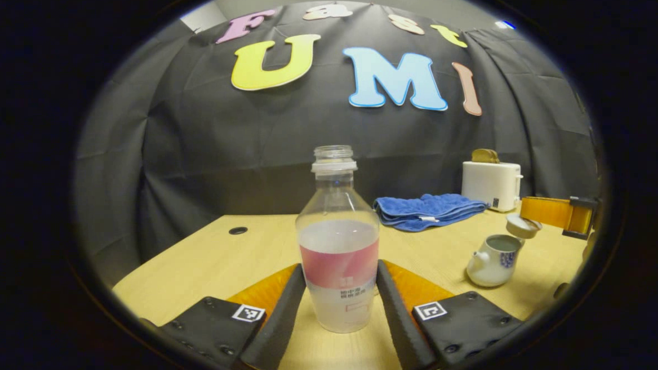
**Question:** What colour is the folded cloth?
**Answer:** Blue

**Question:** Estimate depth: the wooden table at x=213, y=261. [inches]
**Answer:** roughly 11.1 inches

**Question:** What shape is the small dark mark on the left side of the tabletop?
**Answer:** A small oval

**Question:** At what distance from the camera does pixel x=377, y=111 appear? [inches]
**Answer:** roughly 20.5 inches

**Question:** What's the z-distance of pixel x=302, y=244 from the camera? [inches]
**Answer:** roughly 4.4 inches

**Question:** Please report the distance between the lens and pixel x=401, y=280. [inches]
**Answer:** roughly 3.9 inches

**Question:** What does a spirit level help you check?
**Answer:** It helps you check whether a surface is perfectly horizontal or vertical.

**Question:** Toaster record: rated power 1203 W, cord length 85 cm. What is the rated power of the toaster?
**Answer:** The toaster's rated power is 1203 W.

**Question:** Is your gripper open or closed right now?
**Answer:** It is partly open, with the bottle between its fingers.

